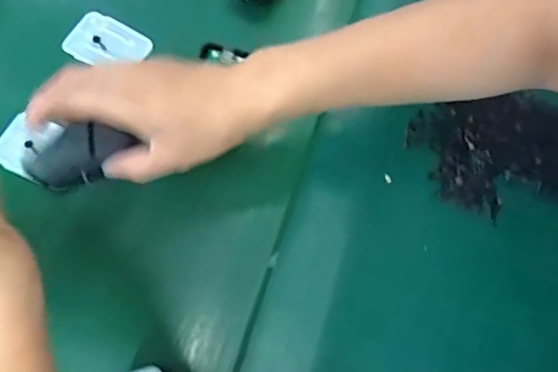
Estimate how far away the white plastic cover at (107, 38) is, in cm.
44.6
